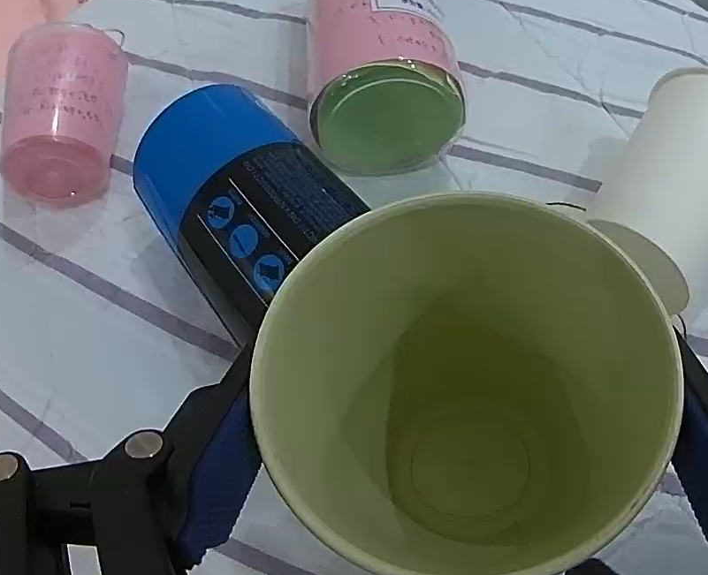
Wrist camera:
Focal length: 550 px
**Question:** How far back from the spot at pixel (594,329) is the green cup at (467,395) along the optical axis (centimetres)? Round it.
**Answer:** 4

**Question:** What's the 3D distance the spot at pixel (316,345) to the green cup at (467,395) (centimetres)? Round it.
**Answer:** 6

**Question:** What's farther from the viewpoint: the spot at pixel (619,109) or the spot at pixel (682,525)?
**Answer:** spot at pixel (619,109)

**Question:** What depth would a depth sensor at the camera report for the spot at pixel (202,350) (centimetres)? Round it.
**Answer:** 20

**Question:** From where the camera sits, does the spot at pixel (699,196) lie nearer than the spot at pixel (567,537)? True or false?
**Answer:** false

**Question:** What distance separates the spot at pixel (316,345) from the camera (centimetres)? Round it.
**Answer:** 11

